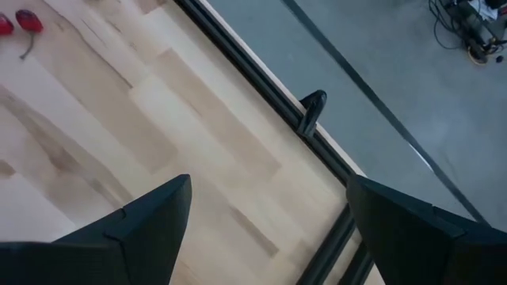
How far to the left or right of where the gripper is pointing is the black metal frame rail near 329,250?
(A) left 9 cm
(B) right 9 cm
(B) right 9 cm
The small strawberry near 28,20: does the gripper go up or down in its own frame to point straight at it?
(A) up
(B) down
(A) up
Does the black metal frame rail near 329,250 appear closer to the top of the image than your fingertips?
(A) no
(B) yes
(A) no
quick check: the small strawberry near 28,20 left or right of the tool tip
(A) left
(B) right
(A) left
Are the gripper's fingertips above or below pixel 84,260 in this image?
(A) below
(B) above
(B) above
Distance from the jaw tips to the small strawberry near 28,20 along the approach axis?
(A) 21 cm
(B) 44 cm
(A) 21 cm
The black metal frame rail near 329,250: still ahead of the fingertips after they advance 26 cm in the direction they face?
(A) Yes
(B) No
(B) No
